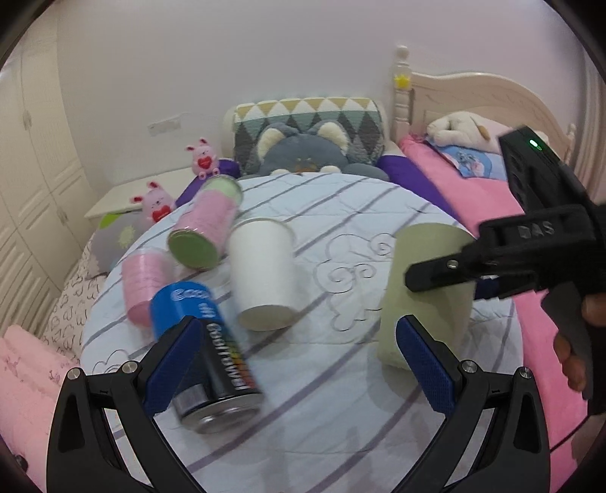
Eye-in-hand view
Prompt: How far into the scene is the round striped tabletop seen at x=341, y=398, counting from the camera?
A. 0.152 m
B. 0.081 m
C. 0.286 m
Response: A.

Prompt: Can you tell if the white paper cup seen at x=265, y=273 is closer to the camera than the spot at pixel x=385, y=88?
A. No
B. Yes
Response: B.

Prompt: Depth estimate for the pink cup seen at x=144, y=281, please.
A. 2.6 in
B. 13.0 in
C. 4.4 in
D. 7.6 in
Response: D.

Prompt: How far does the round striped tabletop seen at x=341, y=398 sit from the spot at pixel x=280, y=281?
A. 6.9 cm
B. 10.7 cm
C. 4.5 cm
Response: B.

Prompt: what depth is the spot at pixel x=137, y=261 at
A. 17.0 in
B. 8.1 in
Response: B.

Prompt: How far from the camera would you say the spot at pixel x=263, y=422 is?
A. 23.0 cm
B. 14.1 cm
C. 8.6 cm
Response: B.

